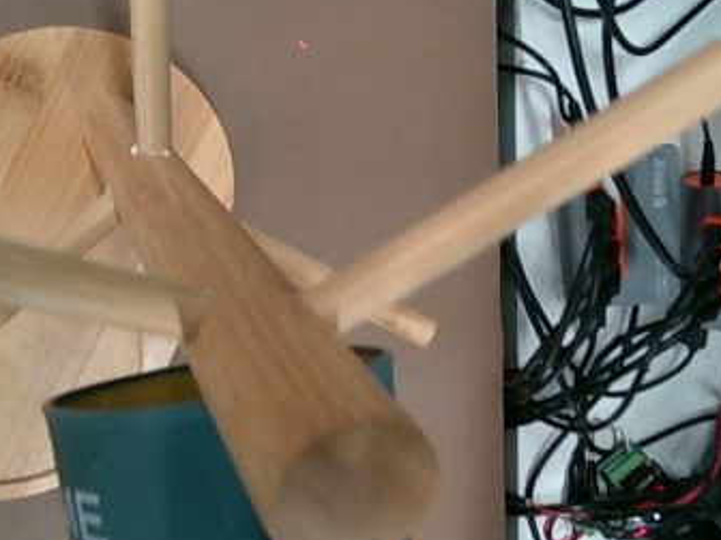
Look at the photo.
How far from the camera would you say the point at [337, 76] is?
~0.390 m
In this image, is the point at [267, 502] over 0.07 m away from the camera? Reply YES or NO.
YES
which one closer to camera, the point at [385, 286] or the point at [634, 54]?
the point at [385, 286]
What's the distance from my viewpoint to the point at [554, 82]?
~0.414 m
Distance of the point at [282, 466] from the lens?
~0.101 m
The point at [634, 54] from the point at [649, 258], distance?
~0.107 m
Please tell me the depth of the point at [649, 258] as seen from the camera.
~0.445 m
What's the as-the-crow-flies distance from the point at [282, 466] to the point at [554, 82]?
~0.350 m
